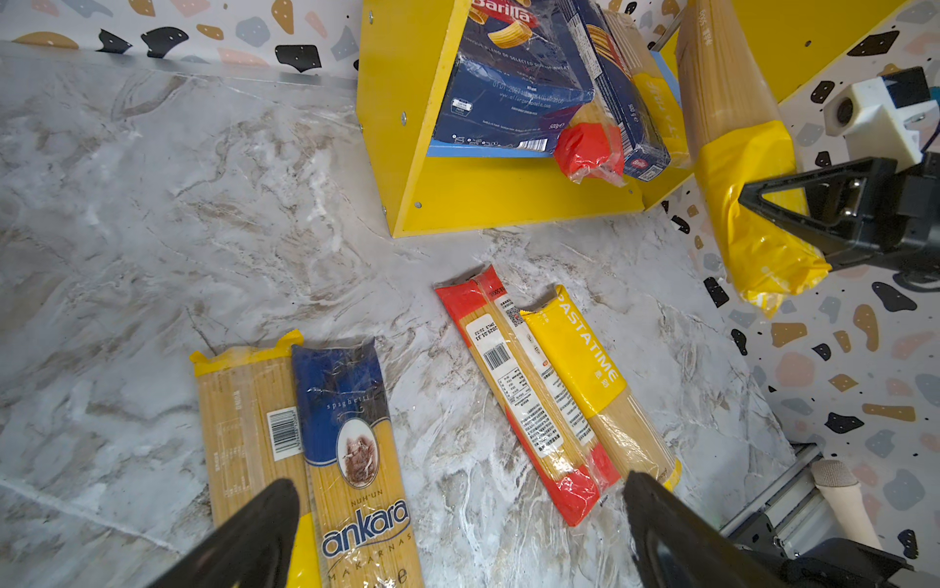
How far should the end effector advance along its axis to be level with the Barilla spaghetti box at [520, 86]? Answer: about 0.254 meters
How far should the end effector advance along its axis to be level with the yellow-ended bag at [775, 264]? Answer: about 0.189 meters
Lateral offset direction of the Barilla spaghetti box at [520, 86] relative to the TCP: left or right? Answer: right
